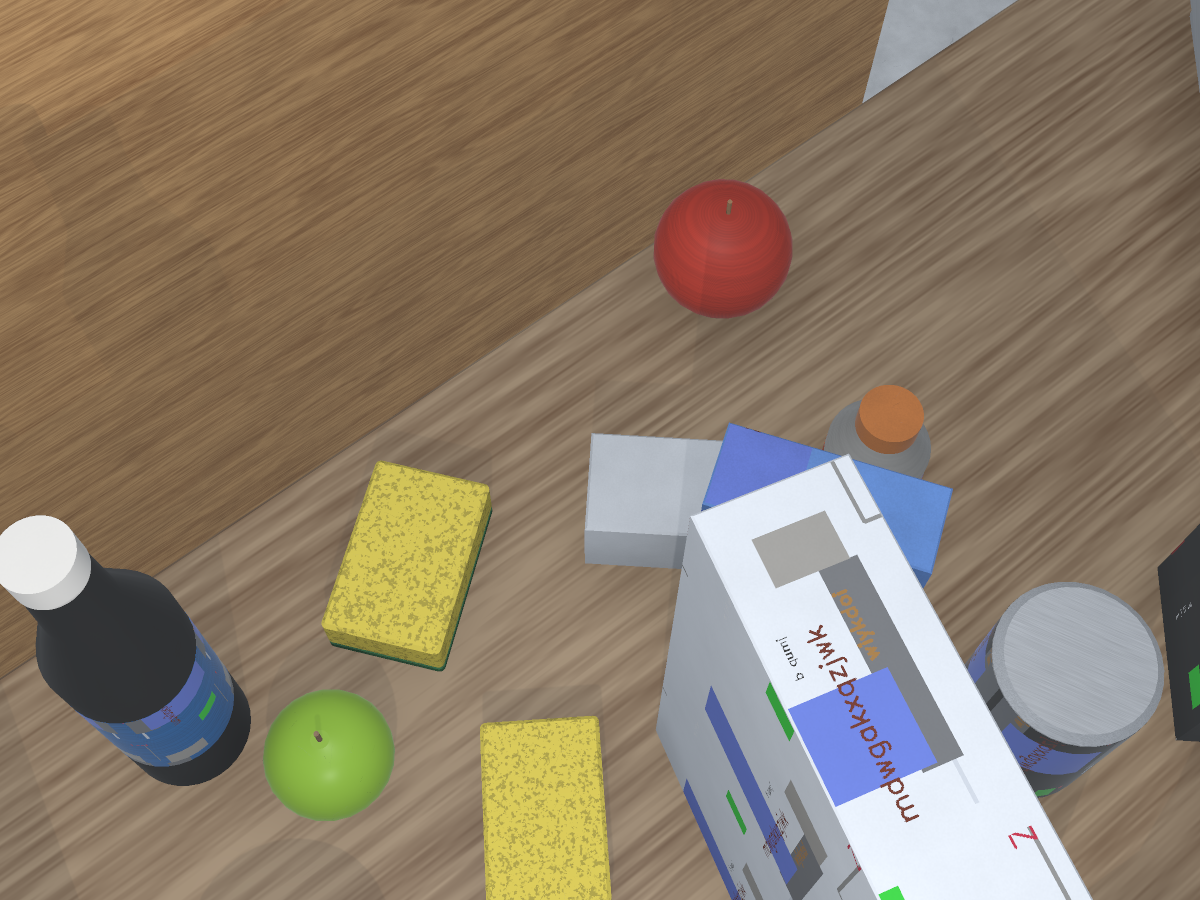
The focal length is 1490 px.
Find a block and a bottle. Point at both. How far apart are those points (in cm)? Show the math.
Block: pixel (644, 497), depth ≈ 74.2 cm
Bottle: pixel (125, 655), depth ≈ 58.6 cm
Gap across the image ≈ 21.6 cm
Depth gap = 74.2 - 58.6 = 15.6 cm
Total distance = sqrt(gap across the image^2 + depth gap^2) = sqrt(21.6^2 + 15.6^2) = 26.6 cm
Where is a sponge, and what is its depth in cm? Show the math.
Location: (408, 566)
Edge pixels: (380, 656), (435, 473)
Size in pixels = sqrt((435 - 380)^2 + (656 - 473)^2) = 191 px
Physical size ≈ 9.7 cm
Depth = focal length * physical size / size in pixels = 1490 * 9.7 / 191 = 75.7 cm
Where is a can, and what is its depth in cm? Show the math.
Location: (1067, 679)
Edge pixels: (1027, 592), (1113, 749)
Size in pixels = sqrt((1113 - 1027)^2 + (749 - 592)^2) = 179 px
Physical size ≈ 7.4 cm
Depth = focal length * physical size / size in pixels = 1490 * 7.4 / 179 = 61.6 cm
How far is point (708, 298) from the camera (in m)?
0.797
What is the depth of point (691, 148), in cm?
154.3
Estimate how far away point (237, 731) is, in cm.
71.6
